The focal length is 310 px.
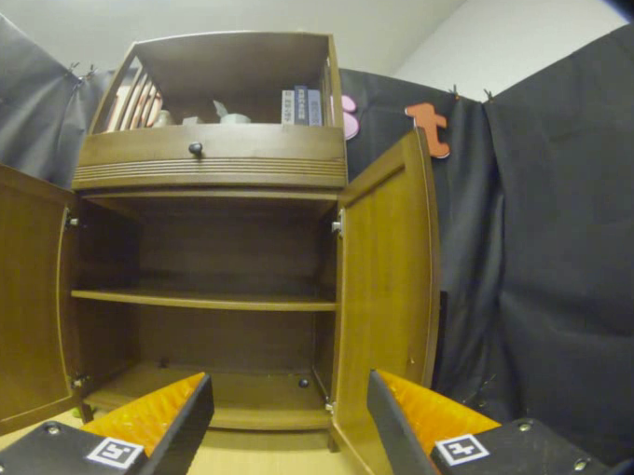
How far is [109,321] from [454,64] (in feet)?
6.848

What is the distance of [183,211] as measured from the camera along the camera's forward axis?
2.121 feet

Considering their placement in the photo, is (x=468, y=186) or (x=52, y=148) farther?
(x=468, y=186)

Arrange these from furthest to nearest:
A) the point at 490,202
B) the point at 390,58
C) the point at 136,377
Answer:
the point at 390,58
the point at 490,202
the point at 136,377

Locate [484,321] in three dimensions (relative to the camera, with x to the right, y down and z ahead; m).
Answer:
(0.625, 0.338, 0.934)

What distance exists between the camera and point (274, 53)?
699mm

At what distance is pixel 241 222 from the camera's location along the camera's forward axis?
82.2 cm

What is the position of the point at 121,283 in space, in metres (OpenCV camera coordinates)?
(-0.500, 0.130, 0.638)

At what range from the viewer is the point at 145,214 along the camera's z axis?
2.171 ft

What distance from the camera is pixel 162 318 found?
0.758m

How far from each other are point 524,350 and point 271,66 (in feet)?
4.298

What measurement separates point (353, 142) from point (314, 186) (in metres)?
0.552

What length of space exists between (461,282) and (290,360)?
2.107 feet

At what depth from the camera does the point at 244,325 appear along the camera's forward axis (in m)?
0.807

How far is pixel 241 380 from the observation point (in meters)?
0.708

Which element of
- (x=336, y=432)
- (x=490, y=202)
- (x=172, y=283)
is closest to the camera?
(x=336, y=432)

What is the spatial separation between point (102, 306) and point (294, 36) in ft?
3.035

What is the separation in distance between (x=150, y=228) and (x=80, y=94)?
28.55 inches

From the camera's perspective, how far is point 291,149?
53.6 centimetres

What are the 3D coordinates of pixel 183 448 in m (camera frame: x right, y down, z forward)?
(-0.050, 0.093, 0.079)

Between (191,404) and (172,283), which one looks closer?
(191,404)

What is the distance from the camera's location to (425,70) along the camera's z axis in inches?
65.56

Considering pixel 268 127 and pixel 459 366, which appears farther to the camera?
pixel 459 366
